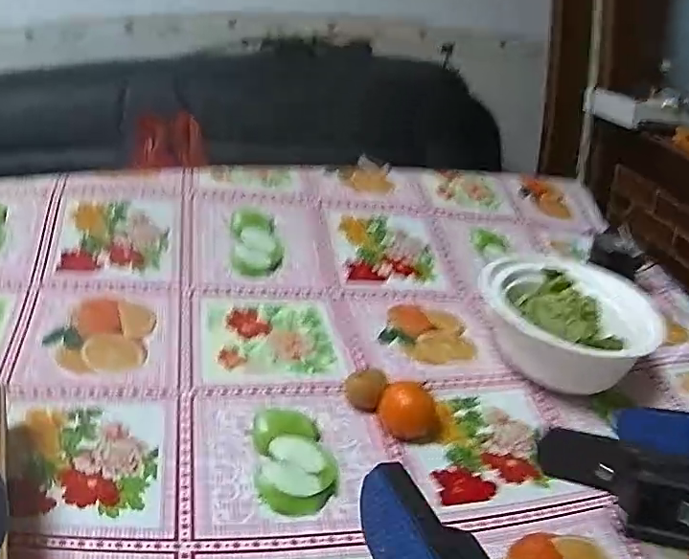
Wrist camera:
the spot at pixel column 99, row 531 depth - 25.0 centimetres
range the spot at pixel column 176, row 403 to the spot at pixel column 494, row 122 - 156.6 centimetres
nearest to cam (the spot at pixel column 169, row 277|the spot at pixel column 243, row 137) - the spot at pixel column 169, row 277
viewer distance to the spot at pixel column 176, row 403 - 34.8 centimetres
